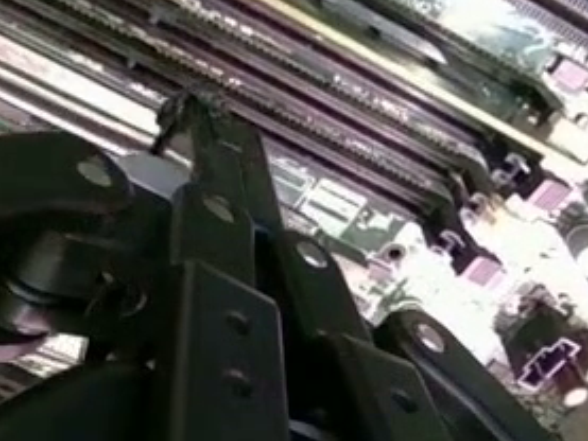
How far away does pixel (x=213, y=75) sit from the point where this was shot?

Looks like 0.17 meters.

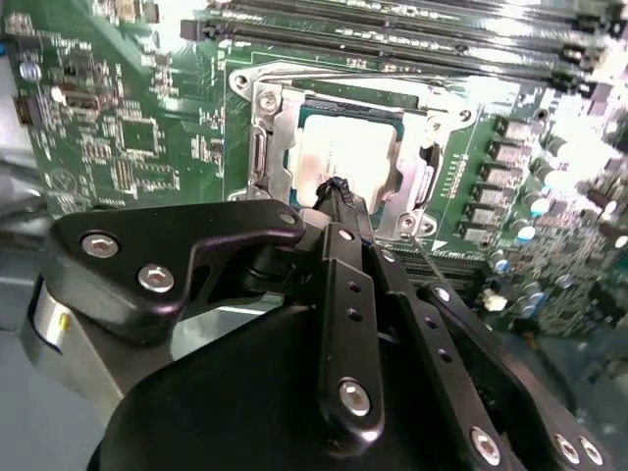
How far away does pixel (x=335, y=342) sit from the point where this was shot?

Looks like 0.07 meters.

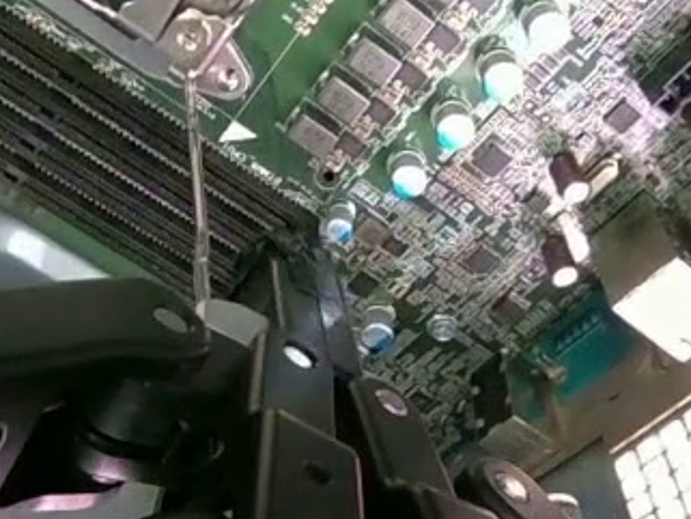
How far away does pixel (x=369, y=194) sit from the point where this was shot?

Looks like 0.21 meters.

